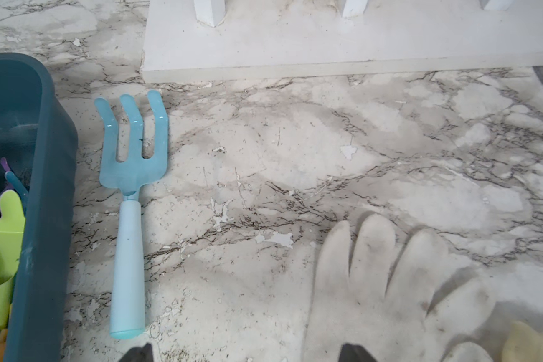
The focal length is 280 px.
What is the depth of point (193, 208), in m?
0.26
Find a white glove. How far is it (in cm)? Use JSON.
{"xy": [370, 315], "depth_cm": 21.3}
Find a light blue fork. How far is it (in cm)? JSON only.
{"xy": [139, 170], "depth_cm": 26.5}
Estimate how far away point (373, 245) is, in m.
0.23
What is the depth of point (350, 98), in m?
0.29
